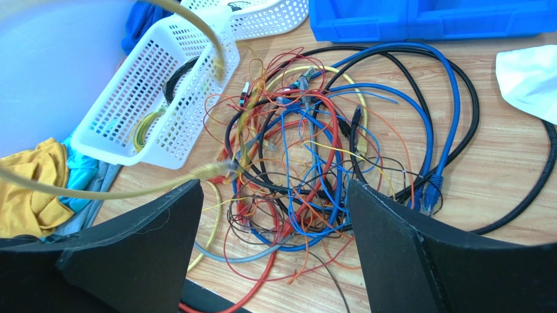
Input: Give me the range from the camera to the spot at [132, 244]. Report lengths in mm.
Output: About 79mm
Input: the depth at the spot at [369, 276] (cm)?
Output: About 11.5cm
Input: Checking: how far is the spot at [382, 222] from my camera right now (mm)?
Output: About 100mm
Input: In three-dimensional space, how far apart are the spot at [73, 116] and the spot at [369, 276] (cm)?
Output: About 83.6cm
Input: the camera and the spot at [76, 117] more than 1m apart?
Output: No
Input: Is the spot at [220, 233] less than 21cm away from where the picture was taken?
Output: No
